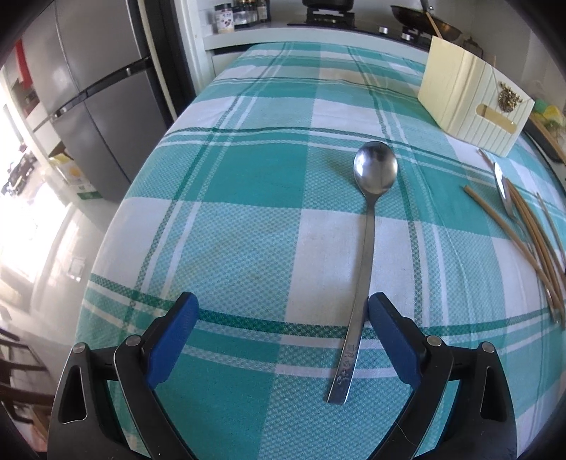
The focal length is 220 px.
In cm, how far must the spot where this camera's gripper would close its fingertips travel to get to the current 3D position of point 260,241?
3.3

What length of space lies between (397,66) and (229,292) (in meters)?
0.607

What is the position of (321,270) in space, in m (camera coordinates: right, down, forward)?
(0.023, 0.021, 0.124)

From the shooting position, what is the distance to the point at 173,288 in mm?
120

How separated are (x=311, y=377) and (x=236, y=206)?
118 mm

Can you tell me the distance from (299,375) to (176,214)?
0.134m

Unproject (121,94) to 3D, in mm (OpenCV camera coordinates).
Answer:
(-597, -522, 521)

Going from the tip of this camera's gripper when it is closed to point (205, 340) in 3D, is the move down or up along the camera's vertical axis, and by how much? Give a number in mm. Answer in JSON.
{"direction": "down", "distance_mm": 24}

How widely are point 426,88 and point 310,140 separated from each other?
9.41 inches

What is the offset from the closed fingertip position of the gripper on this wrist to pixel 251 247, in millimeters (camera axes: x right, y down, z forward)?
(-18, -27, 2)

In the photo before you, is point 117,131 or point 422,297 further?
point 117,131

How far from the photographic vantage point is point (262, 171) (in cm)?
16.7

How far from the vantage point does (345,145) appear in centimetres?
18.2

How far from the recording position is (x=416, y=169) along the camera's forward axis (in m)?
0.167

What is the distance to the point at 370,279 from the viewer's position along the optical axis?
119 millimetres

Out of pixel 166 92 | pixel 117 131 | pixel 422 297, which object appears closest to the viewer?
pixel 422 297

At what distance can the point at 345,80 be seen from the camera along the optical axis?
0.278m

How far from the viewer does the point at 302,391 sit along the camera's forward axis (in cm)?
8.9

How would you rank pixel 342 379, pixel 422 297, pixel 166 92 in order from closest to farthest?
pixel 342 379
pixel 422 297
pixel 166 92

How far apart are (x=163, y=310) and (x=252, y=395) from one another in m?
0.071

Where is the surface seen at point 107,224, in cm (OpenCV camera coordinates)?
(-114.4, -6.5, 110.0)

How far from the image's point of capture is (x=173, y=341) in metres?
0.079

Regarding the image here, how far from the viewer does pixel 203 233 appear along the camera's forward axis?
140 millimetres

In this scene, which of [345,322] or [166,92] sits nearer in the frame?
[345,322]

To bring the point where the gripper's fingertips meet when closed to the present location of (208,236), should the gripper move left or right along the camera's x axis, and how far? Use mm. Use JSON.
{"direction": "left", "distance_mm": 47}

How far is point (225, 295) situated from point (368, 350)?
0.278 feet

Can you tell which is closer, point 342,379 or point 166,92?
point 342,379
